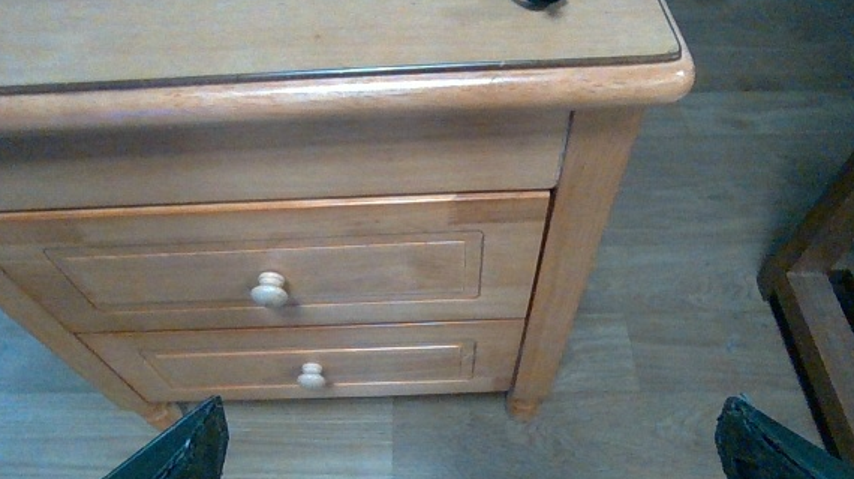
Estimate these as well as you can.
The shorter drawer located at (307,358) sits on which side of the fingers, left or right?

Left

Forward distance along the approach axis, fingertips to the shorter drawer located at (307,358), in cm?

Approximately 34.7 centimeters

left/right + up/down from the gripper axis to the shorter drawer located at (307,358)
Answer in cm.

Left 10.1 centimeters and down 25.8 centimeters

